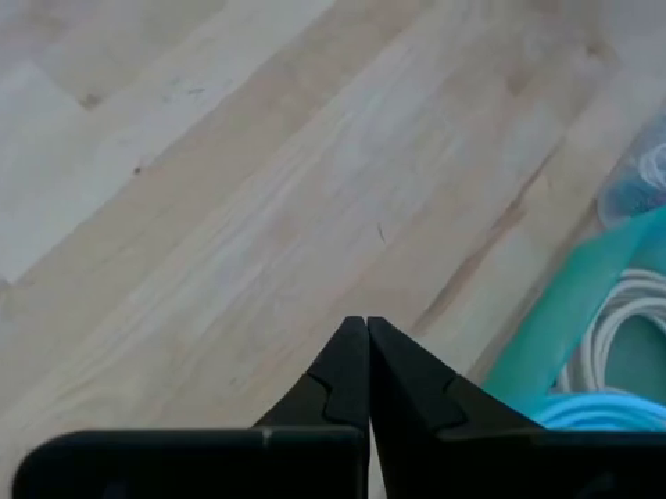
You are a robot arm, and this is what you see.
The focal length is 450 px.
**Question:** Checking: how far is the spot at <197, 412> from my camera right now, in inches? Number only.
**Answer:** 9.8

**Question:** From where the camera sits, does the green bin located at <595, 300> lie nearer than the spot at <412, 86>?
**Answer:** yes

**Question:** Does the spot at <548, 315> fall at a range of less than 9 inches from the camera?
**Answer:** no

**Question:** i need the depth for the spot at <369, 309>
[inches] Number only.
**Answer:** 11.1

